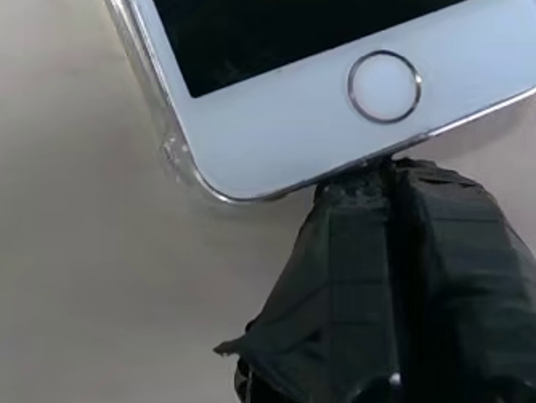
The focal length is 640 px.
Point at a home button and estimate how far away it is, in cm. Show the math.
Pixel: (385, 85)
Endpoints: (349, 86), (421, 86)
Size in pixels = 421 - 349 = 72 px
Real size ≈ 1.1 cm
Distance from the camera = focal length × real size / size in pixels = 640 × 1.1 / 72 = 9.8 cm
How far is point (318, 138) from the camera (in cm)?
9.0
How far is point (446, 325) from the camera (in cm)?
6.2
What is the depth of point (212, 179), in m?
0.09
